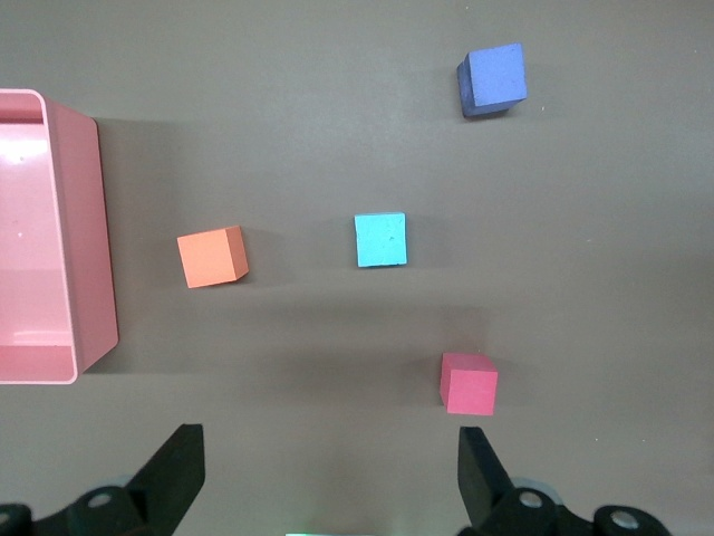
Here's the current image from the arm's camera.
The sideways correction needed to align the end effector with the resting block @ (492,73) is 15.4 cm right.
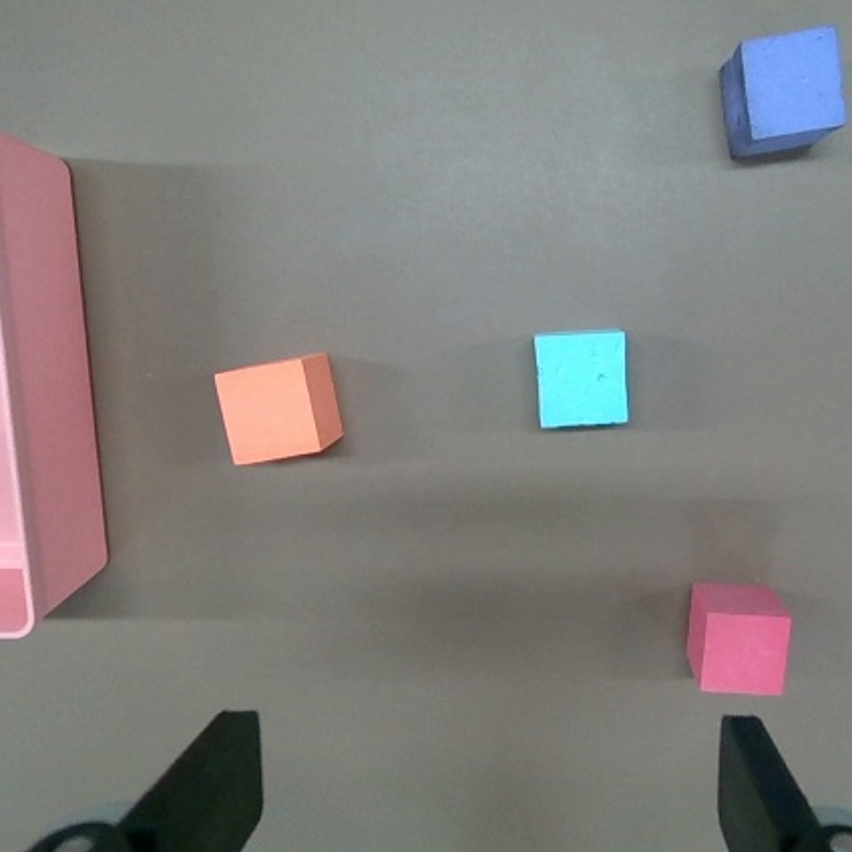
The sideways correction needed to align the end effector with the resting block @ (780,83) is 15.4 cm right.
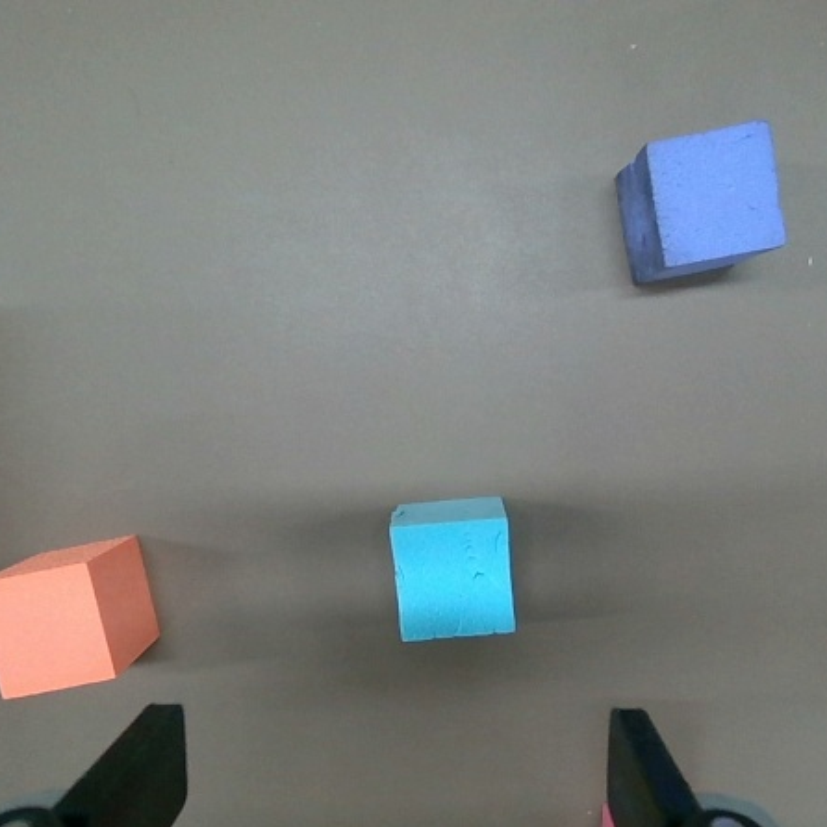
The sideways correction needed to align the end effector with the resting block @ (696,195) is 12.7 cm right.
